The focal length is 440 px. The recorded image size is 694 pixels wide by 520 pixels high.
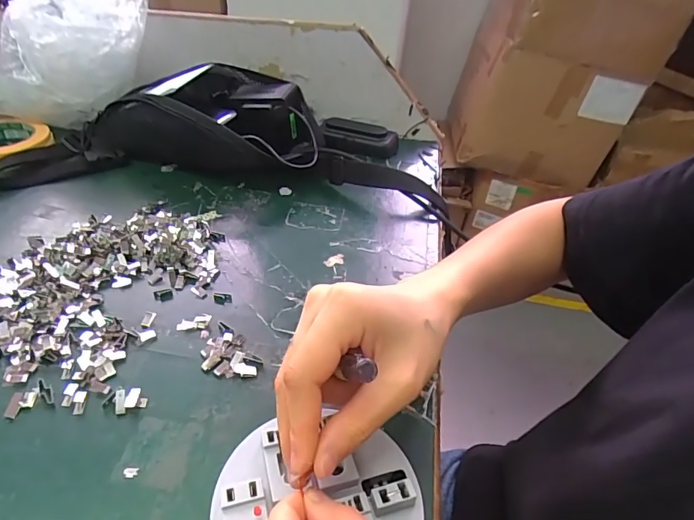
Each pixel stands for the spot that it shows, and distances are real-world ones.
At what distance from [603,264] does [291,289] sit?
23.2 centimetres

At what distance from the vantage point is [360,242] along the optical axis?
0.421 metres

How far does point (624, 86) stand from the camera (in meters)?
1.247

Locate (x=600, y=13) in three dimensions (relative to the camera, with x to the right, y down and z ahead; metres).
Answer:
(0.671, -0.656, 1.185)

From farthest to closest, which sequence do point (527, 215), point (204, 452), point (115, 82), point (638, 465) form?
point (115, 82) > point (527, 215) > point (204, 452) > point (638, 465)

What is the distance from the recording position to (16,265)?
363 mm

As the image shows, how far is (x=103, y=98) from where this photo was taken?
534 mm

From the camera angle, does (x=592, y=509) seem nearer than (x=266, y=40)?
Yes

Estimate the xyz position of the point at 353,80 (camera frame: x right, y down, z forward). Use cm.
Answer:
(0.8, -23.4, 57.1)

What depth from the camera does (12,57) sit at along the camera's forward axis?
511 mm

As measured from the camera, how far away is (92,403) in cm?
27.0

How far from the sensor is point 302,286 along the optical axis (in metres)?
0.366

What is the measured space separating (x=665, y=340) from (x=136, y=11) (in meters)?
0.613

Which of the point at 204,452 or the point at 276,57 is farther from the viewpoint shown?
the point at 276,57

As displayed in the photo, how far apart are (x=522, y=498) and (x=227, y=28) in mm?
586

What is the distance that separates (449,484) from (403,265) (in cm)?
20.2

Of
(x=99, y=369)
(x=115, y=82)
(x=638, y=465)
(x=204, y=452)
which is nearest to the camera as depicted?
(x=638, y=465)

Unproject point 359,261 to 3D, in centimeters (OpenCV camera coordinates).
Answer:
(1.1, 0.1, 39.7)

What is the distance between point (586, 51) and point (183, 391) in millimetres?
1373

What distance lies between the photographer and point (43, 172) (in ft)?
1.545

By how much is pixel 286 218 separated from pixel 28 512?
299 mm

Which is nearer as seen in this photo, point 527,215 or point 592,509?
point 592,509

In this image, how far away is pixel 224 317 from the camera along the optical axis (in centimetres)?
33.1
